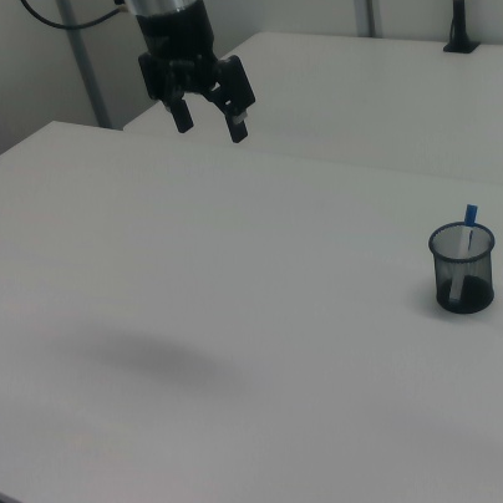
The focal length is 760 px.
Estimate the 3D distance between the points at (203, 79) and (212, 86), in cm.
1.9
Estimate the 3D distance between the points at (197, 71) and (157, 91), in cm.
9.1
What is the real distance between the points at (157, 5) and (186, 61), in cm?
8.2
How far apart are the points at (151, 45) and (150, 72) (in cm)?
7.6
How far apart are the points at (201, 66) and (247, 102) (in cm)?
6.4
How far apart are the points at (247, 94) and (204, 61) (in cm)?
5.8
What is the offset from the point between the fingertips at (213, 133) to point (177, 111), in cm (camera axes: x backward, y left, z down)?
-0.4, 4.5, -2.8
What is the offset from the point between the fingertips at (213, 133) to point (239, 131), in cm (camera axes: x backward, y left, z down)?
4.2, -3.8, 0.1
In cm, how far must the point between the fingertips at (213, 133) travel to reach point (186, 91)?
6.4
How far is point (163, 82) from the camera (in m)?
0.93
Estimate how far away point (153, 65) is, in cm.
90.3
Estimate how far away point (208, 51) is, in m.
0.84
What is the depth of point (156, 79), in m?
0.91
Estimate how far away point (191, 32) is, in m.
0.82
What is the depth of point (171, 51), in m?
0.82
